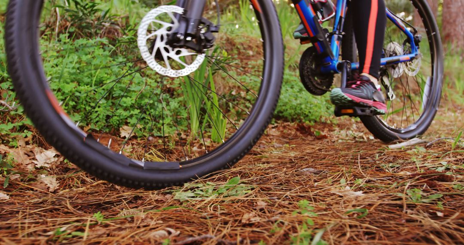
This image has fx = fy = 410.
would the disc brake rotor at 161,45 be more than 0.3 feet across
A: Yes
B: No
A
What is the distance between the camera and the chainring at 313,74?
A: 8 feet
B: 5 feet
B
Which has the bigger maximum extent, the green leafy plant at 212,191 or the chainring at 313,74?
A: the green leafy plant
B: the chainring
A
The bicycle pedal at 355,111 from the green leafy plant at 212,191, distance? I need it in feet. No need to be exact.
2 feet.
